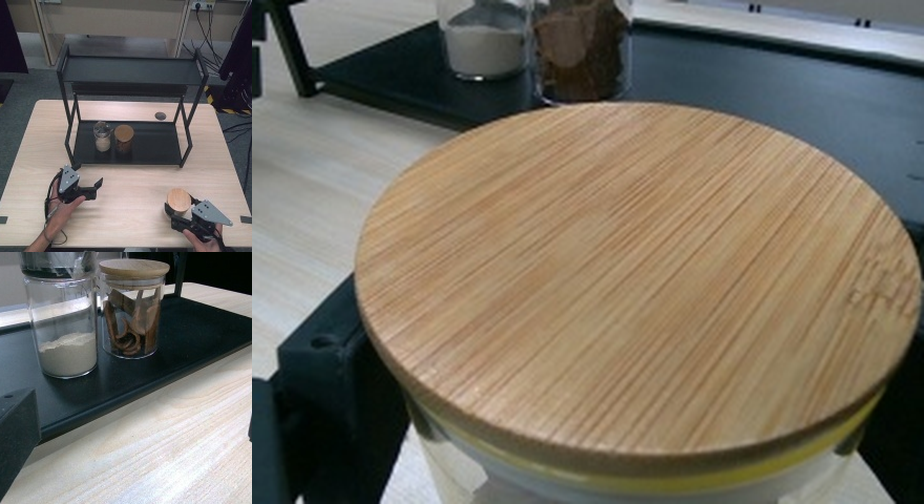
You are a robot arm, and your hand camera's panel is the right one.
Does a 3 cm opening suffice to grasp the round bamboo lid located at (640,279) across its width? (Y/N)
N

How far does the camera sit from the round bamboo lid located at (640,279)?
5.6 cm

